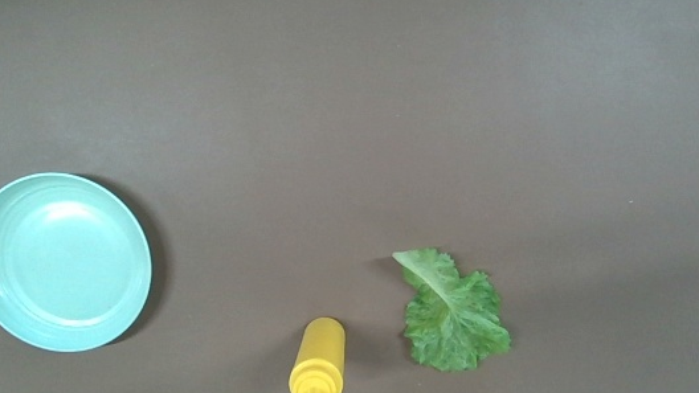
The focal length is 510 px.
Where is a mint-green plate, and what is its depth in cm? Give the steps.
Position in the image: (60, 261)
Edges: (59, 174), (59, 351)
Size in the image = 351 − 174 = 177 px
Physical size ≈ 19.8 cm
Depth = focal length × physical size / size in the image = 510 × 19.8 / 177 = 57.1 cm
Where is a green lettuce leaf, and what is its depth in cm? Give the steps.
Position in the image: (453, 328)
Edges: (445, 253), (462, 370)
Size in the image = √((462 − 445)² + (370 − 253)²) = 118 px
Physical size ≈ 13.9 cm
Depth = focal length × physical size / size in the image = 510 × 13.9 / 118 = 60.1 cm
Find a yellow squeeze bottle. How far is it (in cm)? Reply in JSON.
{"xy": [315, 381], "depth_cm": 44.1}
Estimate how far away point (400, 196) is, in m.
0.567
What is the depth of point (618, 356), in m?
0.595
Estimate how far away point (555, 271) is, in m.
0.580
